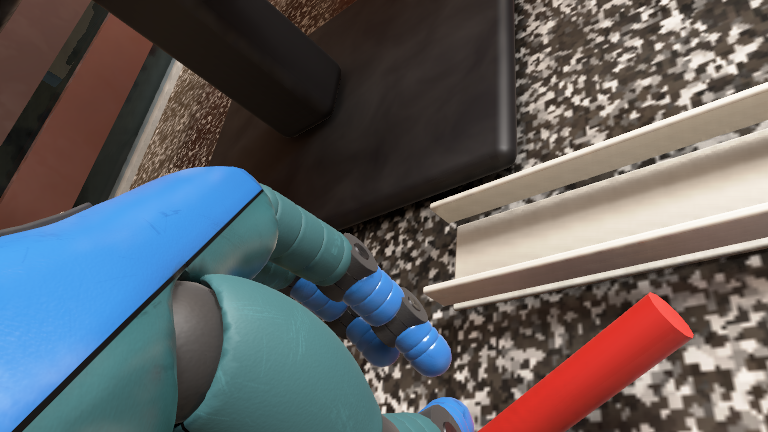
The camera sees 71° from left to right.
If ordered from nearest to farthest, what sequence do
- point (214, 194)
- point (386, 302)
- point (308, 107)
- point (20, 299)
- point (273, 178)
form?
1. point (20, 299)
2. point (214, 194)
3. point (386, 302)
4. point (308, 107)
5. point (273, 178)

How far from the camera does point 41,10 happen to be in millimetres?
767

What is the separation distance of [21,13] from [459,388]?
31.96 inches

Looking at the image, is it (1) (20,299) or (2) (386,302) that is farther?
(2) (386,302)

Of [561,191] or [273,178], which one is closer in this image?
[561,191]

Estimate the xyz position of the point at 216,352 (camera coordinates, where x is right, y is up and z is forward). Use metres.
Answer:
(-0.025, -0.021, 0.081)

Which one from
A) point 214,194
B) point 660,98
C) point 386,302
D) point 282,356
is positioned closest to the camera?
point 282,356

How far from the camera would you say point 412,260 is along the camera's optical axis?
1.029 feet

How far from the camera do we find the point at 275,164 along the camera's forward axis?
1.505 ft

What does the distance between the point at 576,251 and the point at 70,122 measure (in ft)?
2.495

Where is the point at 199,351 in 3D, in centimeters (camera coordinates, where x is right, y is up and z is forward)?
(-2.7, -2.0, 7.9)

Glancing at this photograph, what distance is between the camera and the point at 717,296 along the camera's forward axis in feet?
0.645

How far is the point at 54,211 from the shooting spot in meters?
0.706

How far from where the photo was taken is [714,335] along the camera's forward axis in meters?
0.191

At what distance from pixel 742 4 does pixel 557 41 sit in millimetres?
95

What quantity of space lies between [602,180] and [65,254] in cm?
23.3

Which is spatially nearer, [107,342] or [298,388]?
[107,342]

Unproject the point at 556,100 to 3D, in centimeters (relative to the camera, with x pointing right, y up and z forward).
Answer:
(9.5, 6.3, 29.6)

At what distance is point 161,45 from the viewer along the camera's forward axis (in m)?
0.378

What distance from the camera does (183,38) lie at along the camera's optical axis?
1.215ft

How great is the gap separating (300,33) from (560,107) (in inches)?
8.66

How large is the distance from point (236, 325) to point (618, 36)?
27.7 cm

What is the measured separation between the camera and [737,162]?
0.211m
